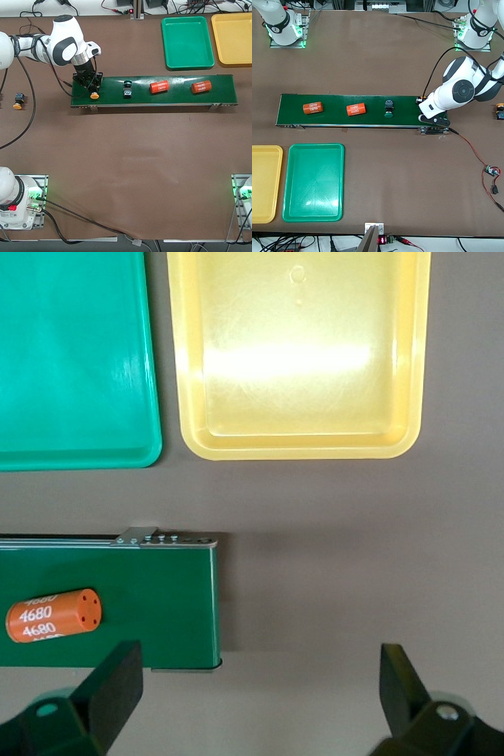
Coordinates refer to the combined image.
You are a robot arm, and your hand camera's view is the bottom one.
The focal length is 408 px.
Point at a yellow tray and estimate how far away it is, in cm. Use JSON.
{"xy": [300, 366], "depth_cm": 45.7}
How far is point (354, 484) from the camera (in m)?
0.486
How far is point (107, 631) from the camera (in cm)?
46.4
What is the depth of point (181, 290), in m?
0.415
